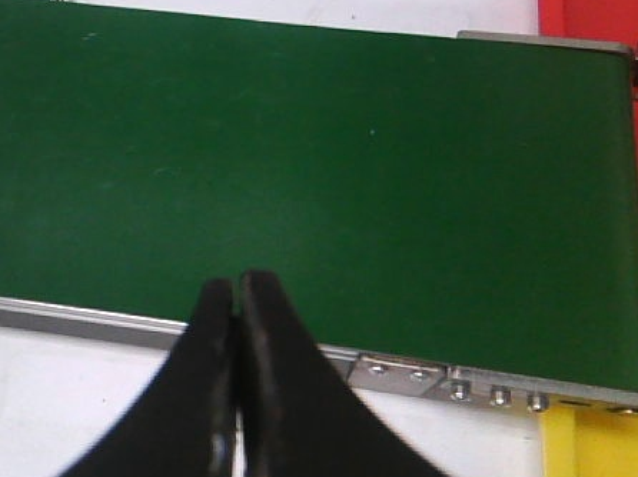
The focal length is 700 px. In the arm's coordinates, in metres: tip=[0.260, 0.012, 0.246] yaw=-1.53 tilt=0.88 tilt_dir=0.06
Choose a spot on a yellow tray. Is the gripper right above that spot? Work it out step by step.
Yellow tray: pixel (601, 454)
Going straight down, the gripper lands at: (268, 448)
Error right in the picture ~ 0.146 m
Error up in the picture ~ 0.001 m
Picture right, in the arm's axes = (cos(yaw), sin(yaw)) = (cos(-1.53), sin(-1.53)) = (0.041, -0.999)
Picture up, in the arm's axes = (-sin(yaw), cos(yaw)) = (0.999, 0.041)
Move = error right * picture right + error up * picture up = 0.146 * (0.041, -0.999) + 0.001 * (0.999, 0.041) = (0.007, -0.146) m
Target = tip + move = (0.260, 0.012) + (0.007, -0.146) = (0.267, -0.134) m
Length of the move = sqrt(0.007**2 + (-0.146)**2) = 0.146 m
Lined up (within 0.02 m)? 0.146 >= 0.02, so no
